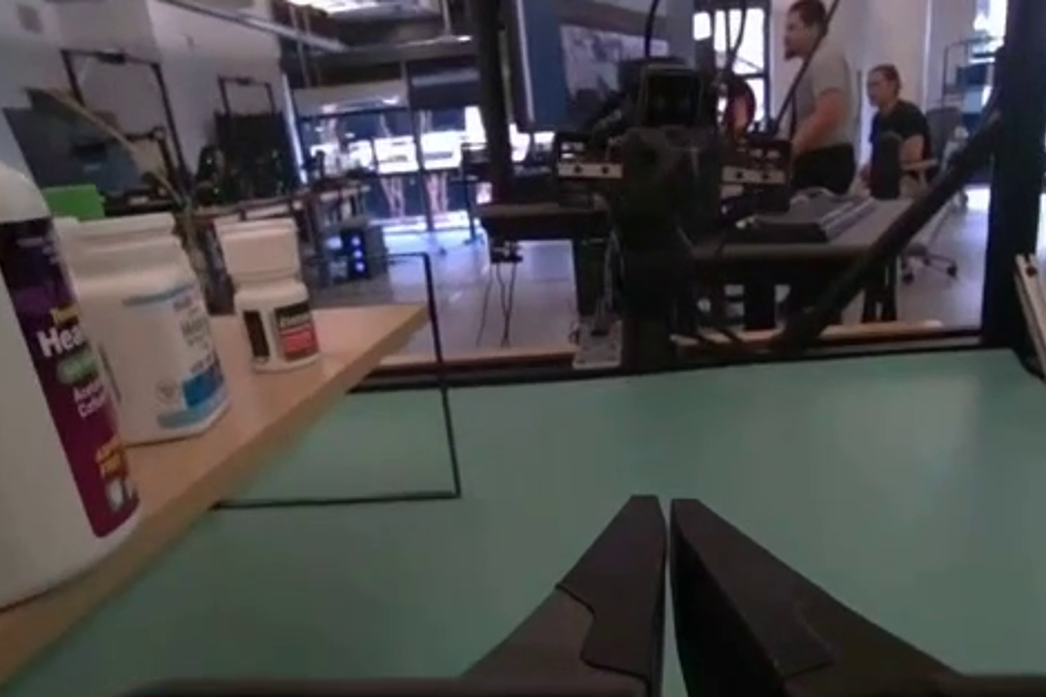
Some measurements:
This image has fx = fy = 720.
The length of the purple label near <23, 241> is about 7.9 centimetres.
